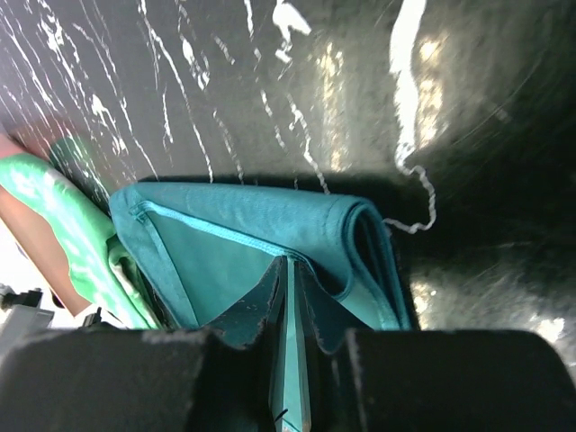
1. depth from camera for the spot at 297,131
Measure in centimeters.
Around 11.9cm.
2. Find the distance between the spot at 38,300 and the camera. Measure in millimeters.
Its depth is about 230mm.
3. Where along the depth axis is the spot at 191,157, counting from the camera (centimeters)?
Maybe 18.2cm.
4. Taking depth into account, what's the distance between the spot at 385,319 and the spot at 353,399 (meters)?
About 0.100m, straight-line.
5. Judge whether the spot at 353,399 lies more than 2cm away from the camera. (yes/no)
Yes
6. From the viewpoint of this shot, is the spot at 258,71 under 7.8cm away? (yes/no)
No
